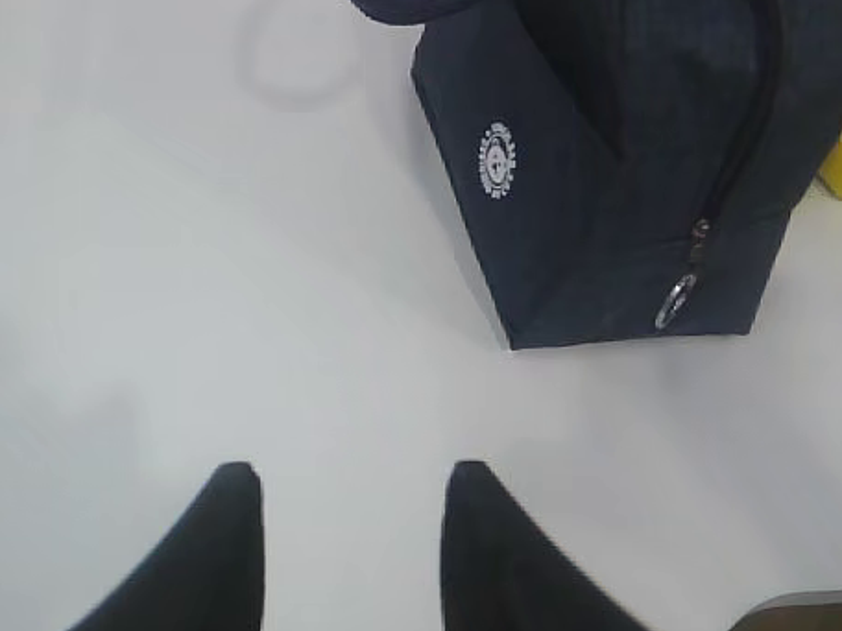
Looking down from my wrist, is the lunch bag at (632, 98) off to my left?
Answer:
No
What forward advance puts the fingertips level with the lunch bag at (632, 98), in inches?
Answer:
8.4 inches
